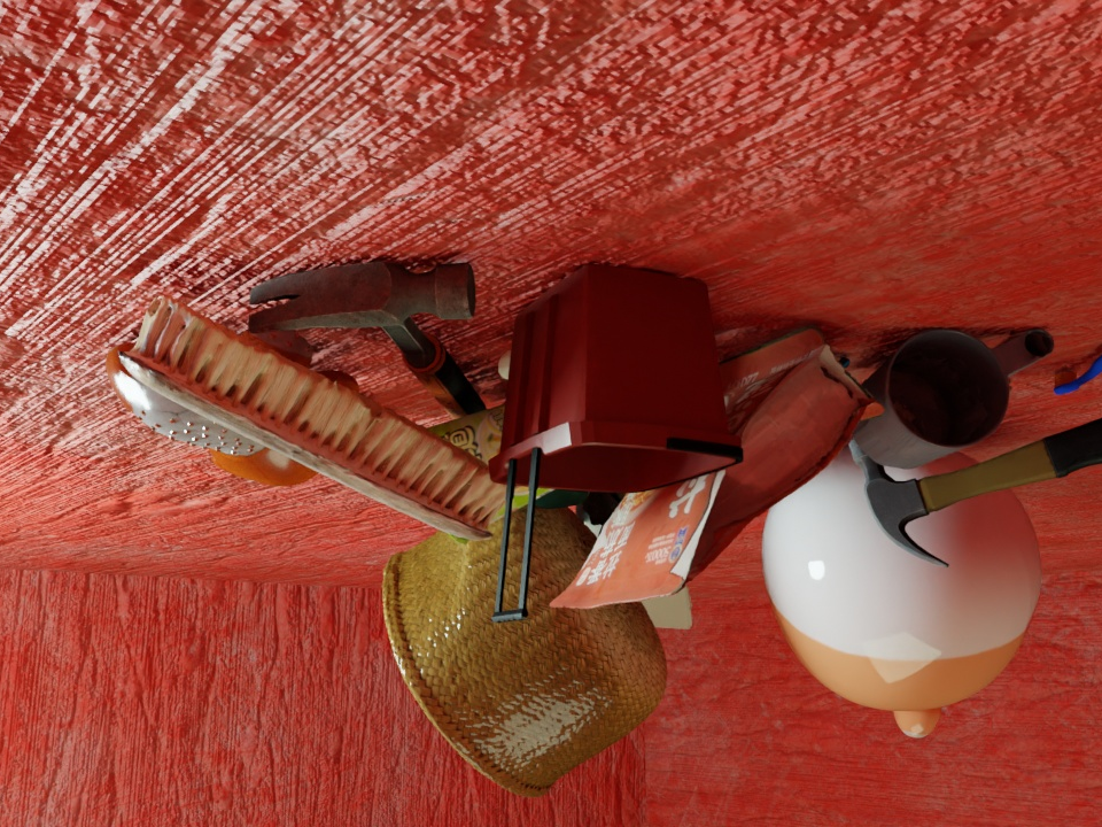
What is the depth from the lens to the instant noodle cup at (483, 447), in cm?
80.8
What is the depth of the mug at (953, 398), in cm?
76.3
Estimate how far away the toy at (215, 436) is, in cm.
77.2
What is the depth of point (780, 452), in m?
0.69
